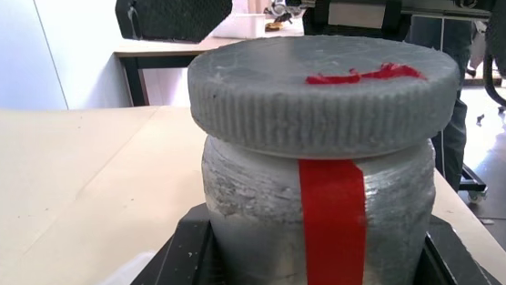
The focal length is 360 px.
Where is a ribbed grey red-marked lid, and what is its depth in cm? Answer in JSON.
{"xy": [254, 101], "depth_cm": 5.3}
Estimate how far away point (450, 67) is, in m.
0.06
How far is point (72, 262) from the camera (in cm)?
25.3
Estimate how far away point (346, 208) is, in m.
0.06
